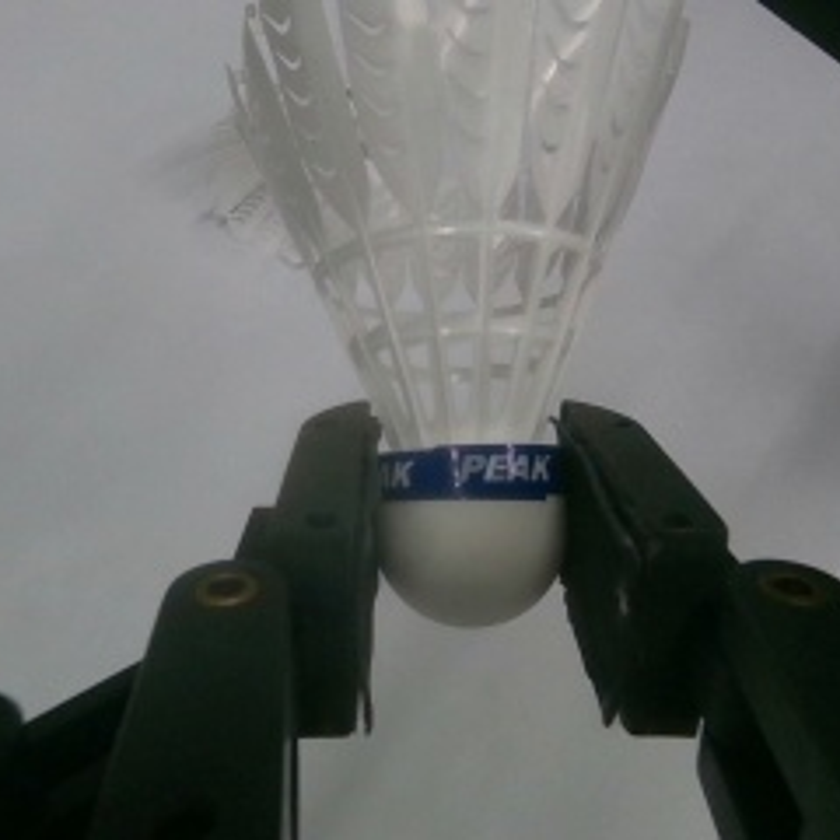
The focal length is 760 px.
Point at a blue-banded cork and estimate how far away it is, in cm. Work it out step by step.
Location: (470, 558)
Endpoints: (470, 446), (470, 624)
Span in the image = 624 - 446 = 178 px
True span ≈ 2.3 cm
Distance = focal length × true span / span in the image = 760 × 2.3 / 178 = 9.8 cm
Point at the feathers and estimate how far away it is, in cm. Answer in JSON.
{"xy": [463, 211], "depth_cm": 8.6}
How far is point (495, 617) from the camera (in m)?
0.095
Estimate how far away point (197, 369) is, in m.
0.269
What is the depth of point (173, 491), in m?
0.250
